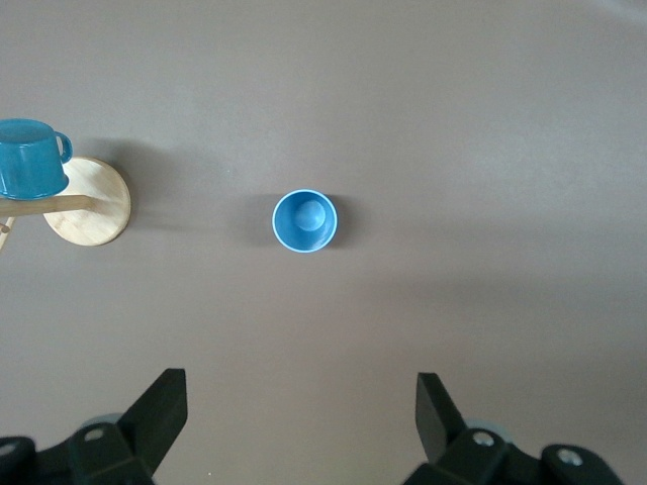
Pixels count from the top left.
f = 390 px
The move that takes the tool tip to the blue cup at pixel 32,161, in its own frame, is 0.313 m left, 0.133 m up and 0.274 m forward.
